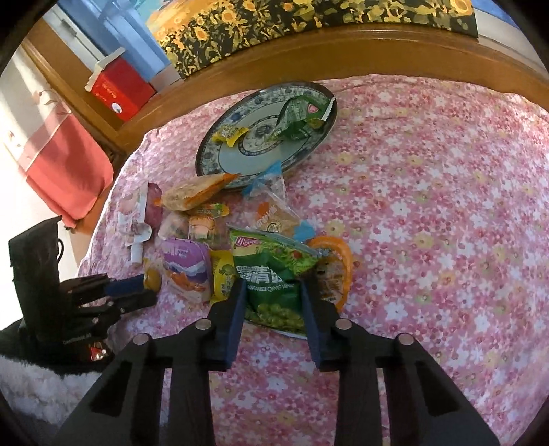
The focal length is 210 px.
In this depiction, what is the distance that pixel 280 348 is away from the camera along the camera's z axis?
119 mm

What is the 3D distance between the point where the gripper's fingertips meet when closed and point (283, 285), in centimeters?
2.2

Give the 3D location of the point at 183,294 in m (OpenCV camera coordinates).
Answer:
(-0.075, 0.053, 0.156)

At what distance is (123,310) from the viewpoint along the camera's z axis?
0.495 ft

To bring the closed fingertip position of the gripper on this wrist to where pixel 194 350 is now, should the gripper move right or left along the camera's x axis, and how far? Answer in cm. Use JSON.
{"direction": "left", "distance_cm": 2.9}

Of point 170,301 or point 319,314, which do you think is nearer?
point 319,314

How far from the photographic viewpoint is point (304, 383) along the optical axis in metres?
0.101

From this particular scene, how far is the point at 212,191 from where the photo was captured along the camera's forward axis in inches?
6.49

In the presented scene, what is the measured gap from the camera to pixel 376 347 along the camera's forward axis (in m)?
0.063

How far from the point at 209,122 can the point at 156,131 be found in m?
0.208

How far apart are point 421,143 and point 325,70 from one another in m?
0.146

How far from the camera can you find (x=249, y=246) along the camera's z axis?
118 millimetres

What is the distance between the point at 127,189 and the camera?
0.331 m

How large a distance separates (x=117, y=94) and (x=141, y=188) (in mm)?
454

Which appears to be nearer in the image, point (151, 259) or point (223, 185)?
point (223, 185)

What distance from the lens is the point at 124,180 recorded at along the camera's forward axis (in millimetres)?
354

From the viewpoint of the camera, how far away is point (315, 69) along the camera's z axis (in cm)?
19.9

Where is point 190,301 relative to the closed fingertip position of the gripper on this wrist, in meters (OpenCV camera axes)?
(-0.073, 0.025, 0.033)

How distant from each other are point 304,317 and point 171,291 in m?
0.139

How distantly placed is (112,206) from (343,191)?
402mm

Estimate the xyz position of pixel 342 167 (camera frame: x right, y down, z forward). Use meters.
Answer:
(0.055, -0.051, 0.162)

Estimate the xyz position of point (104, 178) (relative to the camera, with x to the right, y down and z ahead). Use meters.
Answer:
(-0.616, -0.185, 0.558)

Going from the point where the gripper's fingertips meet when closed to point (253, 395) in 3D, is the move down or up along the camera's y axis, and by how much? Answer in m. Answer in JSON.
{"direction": "down", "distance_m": 0.070}

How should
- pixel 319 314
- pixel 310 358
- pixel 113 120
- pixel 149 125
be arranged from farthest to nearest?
pixel 113 120, pixel 149 125, pixel 310 358, pixel 319 314

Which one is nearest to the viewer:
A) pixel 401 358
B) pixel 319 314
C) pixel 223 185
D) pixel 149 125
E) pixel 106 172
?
pixel 401 358

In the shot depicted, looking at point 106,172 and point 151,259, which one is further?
point 106,172

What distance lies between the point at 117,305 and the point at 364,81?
34.0 centimetres
